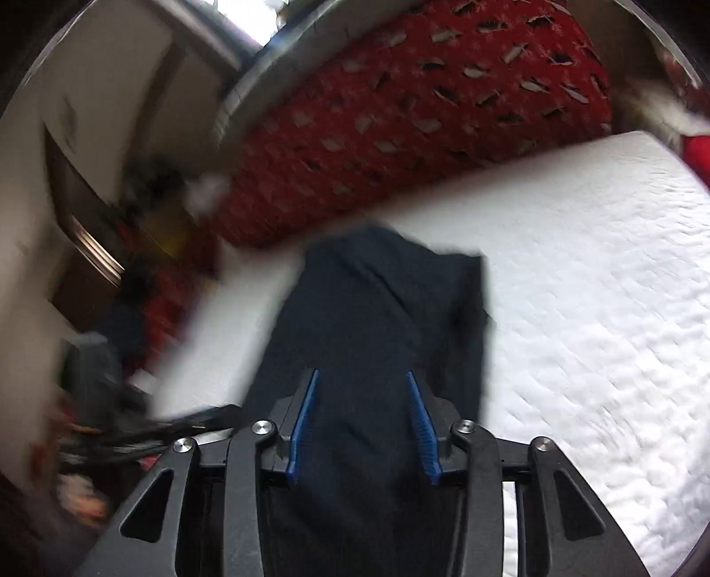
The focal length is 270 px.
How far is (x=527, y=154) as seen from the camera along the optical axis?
1.064ft

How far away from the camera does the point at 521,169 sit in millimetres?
308

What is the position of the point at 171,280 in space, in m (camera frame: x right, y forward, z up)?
(-0.748, 0.917, 0.084)

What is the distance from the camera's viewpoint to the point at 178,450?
6.2 centimetres

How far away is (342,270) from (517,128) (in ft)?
1.193

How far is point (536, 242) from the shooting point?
224 millimetres

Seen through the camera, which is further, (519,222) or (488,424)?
(519,222)

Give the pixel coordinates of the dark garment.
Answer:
[355, 511]

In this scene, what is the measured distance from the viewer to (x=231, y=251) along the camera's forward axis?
78.7 cm

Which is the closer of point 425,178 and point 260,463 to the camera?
point 260,463

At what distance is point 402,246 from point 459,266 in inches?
2.14

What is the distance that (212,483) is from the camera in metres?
0.064

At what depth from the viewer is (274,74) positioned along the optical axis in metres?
0.329

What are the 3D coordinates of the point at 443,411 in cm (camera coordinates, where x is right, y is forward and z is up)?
(3.1, 8.6, -3.8)

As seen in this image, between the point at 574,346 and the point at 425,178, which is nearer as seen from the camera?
the point at 574,346

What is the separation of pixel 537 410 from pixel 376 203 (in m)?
0.456

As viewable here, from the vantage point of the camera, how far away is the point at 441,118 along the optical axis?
34.9 centimetres

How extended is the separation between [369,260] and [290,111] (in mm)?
379
